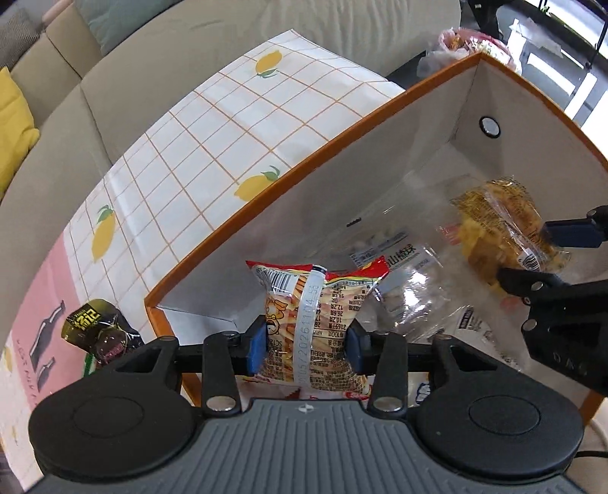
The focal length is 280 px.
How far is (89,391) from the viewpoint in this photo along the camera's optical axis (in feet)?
0.172

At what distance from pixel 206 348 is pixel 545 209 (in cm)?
29.0

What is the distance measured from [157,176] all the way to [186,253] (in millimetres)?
124

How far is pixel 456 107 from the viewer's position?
19.3cm

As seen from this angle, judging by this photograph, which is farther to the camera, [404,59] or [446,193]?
[404,59]

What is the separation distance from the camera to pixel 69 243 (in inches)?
12.73

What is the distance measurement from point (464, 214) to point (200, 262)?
6.37 inches

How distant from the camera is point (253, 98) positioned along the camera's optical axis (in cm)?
31.8

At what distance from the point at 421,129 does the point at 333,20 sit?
44.3 centimetres

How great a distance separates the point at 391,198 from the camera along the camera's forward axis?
0.240m

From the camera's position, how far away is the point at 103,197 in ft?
1.080

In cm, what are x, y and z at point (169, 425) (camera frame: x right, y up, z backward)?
(-3.0, -3.7, -4.9)

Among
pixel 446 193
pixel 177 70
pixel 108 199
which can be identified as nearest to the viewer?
pixel 446 193

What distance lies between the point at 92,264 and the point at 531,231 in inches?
17.89

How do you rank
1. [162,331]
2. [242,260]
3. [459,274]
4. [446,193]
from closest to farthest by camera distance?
[162,331] < [242,260] < [459,274] < [446,193]

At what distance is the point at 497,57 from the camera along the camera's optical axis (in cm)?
45.9

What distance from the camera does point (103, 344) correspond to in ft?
0.743

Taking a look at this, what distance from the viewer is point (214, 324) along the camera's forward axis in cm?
20.0

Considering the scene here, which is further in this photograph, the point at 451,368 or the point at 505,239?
the point at 505,239

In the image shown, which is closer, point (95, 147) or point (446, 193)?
point (446, 193)

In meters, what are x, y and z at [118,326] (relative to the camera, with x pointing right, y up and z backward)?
(-0.197, -0.077, -0.245)

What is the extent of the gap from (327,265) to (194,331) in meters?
0.118

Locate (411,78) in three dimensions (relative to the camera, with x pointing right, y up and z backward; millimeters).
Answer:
(296, 491, -642)
